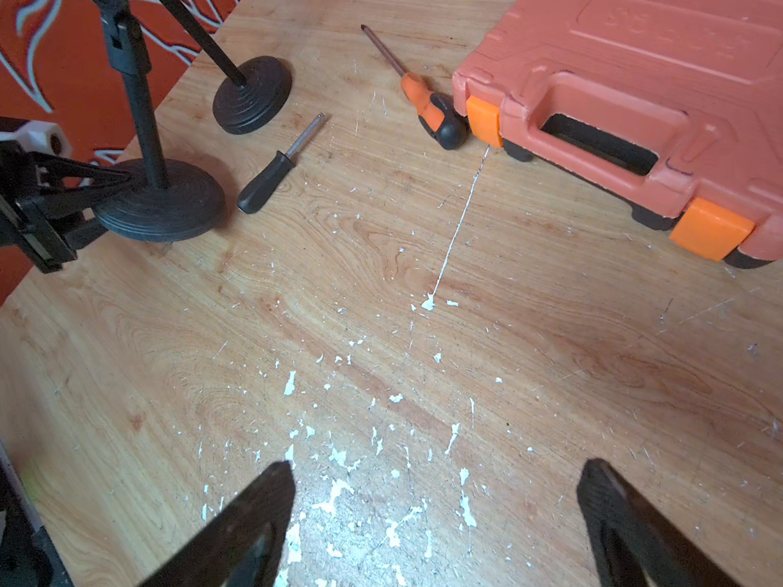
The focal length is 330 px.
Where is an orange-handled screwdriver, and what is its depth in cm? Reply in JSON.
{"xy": [440, 121], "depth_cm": 31.0}
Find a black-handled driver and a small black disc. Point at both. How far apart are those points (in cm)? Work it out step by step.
Black-handled driver: at (255, 195), depth ≈ 37.6 cm
Small black disc: at (245, 106), depth ≈ 43.5 cm
Gap in the image plane ≈ 13.2 cm
Depth gap = 43.5 - 37.6 = 5.9 cm
Distance = √(gap in the image plane² + depth gap²) = √(13.2² + 5.9²) = 14.5 cm
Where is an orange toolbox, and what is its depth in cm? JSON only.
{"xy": [719, 108], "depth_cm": 21.4}
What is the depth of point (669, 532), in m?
0.07
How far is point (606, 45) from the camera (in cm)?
25.6
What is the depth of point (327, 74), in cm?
43.5
